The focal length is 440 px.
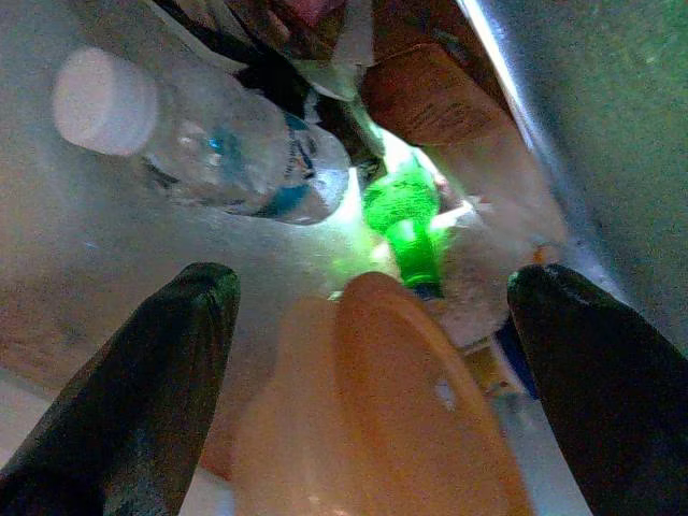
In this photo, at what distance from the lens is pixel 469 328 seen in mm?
343

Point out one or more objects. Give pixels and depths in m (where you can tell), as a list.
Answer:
- orange bowl (376,420)
- green bottle (406,226): 0.378 m
- clear water bottle (214,145)

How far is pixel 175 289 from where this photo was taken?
82 millimetres

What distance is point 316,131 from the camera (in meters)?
0.229

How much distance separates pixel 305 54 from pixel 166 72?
139 millimetres

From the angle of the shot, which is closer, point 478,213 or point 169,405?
point 169,405

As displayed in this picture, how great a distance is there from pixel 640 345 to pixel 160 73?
0.500 ft

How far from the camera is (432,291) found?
332mm

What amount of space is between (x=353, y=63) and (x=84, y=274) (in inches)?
8.12

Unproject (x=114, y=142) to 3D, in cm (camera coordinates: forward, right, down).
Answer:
(13.1, -7.0, -3.5)

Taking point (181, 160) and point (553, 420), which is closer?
point (553, 420)

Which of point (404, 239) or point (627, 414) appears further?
point (404, 239)

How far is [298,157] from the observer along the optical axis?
20.3 cm

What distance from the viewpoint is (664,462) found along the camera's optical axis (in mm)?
58

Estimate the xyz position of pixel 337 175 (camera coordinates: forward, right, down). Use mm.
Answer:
(237, -6, -44)

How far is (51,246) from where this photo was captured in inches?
4.96

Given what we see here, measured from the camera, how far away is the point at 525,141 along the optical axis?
0.297 meters

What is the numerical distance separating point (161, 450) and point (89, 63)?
4.61 inches
